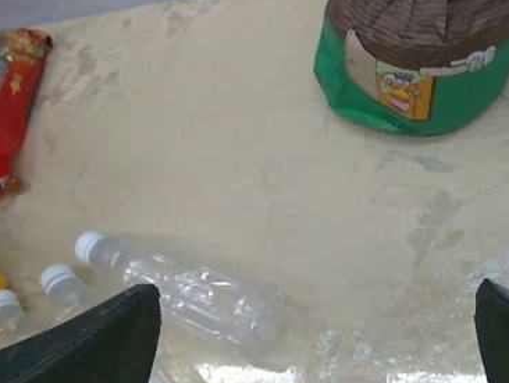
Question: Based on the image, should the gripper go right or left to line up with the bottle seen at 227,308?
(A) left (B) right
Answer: (A)

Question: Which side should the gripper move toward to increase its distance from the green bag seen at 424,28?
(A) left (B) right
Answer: (A)

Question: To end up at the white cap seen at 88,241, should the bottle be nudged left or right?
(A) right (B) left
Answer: (B)

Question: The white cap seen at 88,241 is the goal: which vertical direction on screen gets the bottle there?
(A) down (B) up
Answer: (B)

